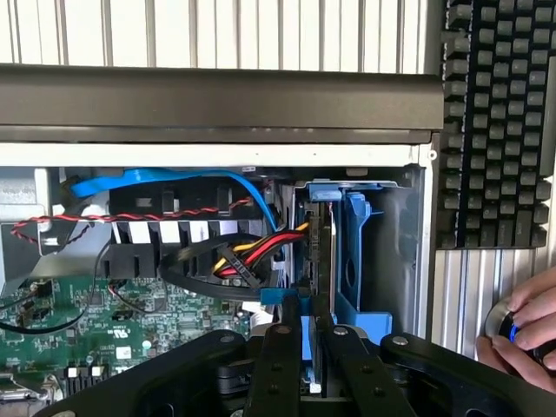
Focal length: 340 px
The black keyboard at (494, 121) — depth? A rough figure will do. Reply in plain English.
327 millimeters.
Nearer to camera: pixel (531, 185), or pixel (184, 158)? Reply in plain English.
Pixel (184, 158) is nearer.
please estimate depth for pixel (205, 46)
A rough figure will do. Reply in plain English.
It's roughly 325 millimeters from the lens.
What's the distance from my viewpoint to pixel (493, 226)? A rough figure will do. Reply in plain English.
About 336 millimeters.
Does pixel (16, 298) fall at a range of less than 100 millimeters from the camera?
no
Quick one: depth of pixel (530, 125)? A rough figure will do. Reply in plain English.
330 millimeters, roughly.
